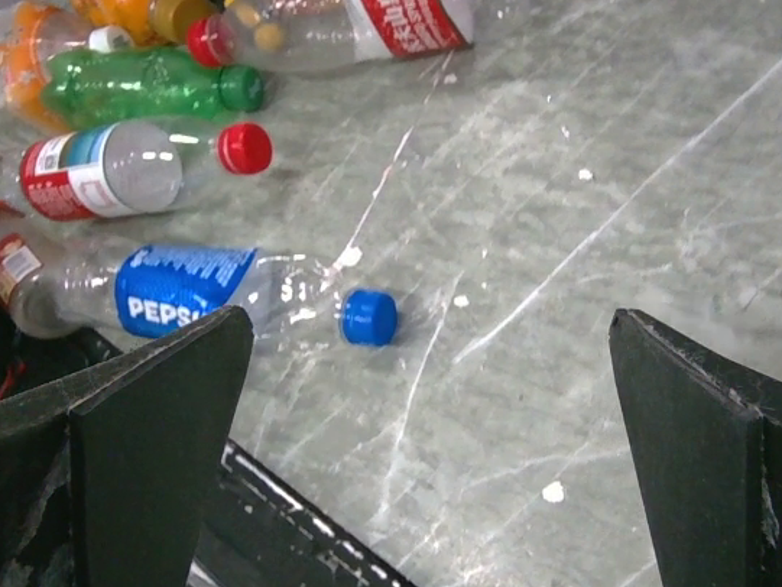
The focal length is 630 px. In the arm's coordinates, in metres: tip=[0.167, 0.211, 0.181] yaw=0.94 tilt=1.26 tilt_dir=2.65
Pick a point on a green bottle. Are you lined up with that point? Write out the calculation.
Green bottle: at (107, 87)
Where the gripper would land if it went straight down: (592, 398)
Offset right in the image ≈ -0.305 m
Offset up in the image ≈ 0.218 m
Image right, in the arm's axes = (cos(yaw), sin(yaw)) = (cos(0.94), sin(0.94)) = (0.590, 0.808)
Image up, in the arm's axes = (-sin(yaw), cos(yaw)) = (-0.808, 0.590)
Move = offset right × image right + offset up × image up = -0.305 × (0.590, 0.808) + 0.218 × (-0.808, 0.590) = (-0.356, -0.118) m
New position = tip + move = (0.167, 0.211) + (-0.356, -0.118) = (-0.189, 0.093) m
Distance to move = √((-0.356)² + (-0.118)²) = 0.375 m
Lined up (within 0.02 m)? 0.375 ≥ 0.02, so no
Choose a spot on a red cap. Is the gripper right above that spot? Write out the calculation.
Red cap: at (245, 145)
Where the gripper would land if it went straight down: (592, 398)
Offset right in the image ≈ -0.187 m
Offset up in the image ≈ 0.153 m
Image right, in the arm's axes = (cos(yaw), sin(yaw)) = (cos(0.94), sin(0.94)) = (0.590, 0.808)
Image up, in the arm's axes = (-sin(yaw), cos(yaw)) = (-0.808, 0.590)
Move = offset right × image right + offset up × image up = -0.187 × (0.590, 0.808) + 0.153 × (-0.808, 0.590) = (-0.234, -0.061) m
New position = tip + move = (0.167, 0.211) + (-0.234, -0.061) = (-0.067, 0.150) m
Distance to move = √((-0.234)² + (-0.061)²) = 0.242 m
Lined up (within 0.02 m)? 0.242 ≥ 0.02, so no
